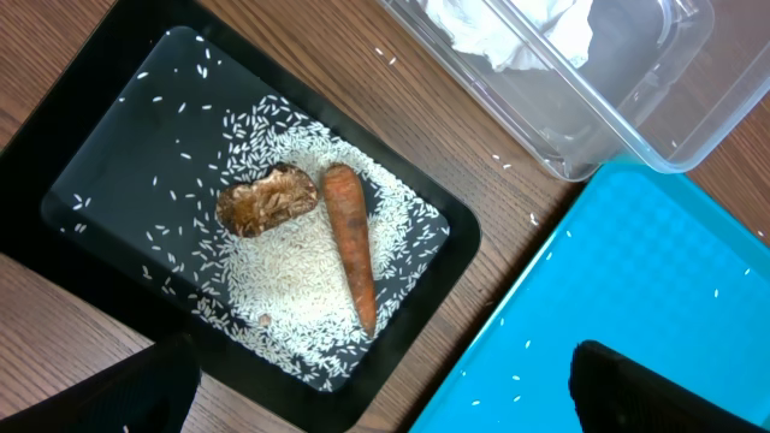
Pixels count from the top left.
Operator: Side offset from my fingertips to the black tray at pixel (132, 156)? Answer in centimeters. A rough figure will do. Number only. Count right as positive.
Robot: -17
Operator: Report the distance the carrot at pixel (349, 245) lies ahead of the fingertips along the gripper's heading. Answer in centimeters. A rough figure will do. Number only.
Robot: 16
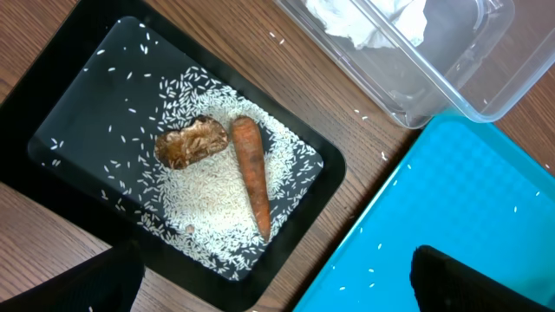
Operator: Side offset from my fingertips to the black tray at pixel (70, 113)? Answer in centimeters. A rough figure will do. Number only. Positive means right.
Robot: -19
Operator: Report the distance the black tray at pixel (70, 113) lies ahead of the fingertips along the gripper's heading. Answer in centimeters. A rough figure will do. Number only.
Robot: 18
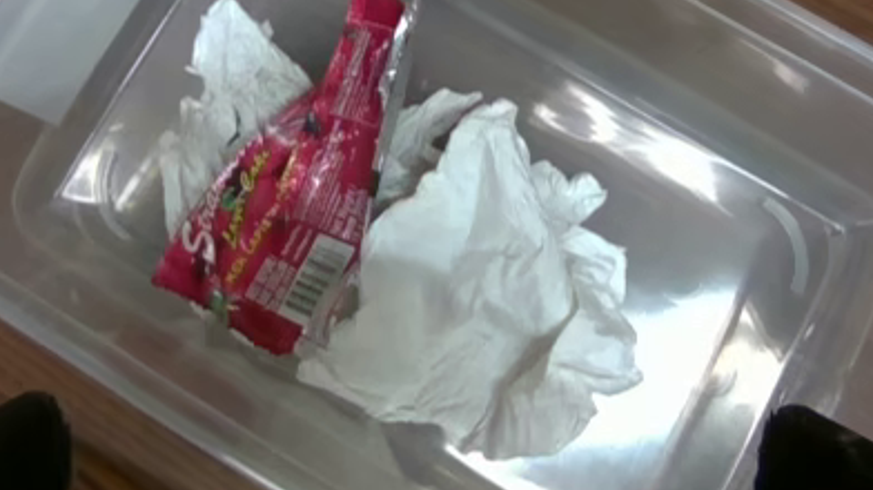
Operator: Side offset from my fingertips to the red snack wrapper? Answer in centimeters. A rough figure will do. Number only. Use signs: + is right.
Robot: -5
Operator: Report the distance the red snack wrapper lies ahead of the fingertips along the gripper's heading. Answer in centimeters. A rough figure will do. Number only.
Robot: 17
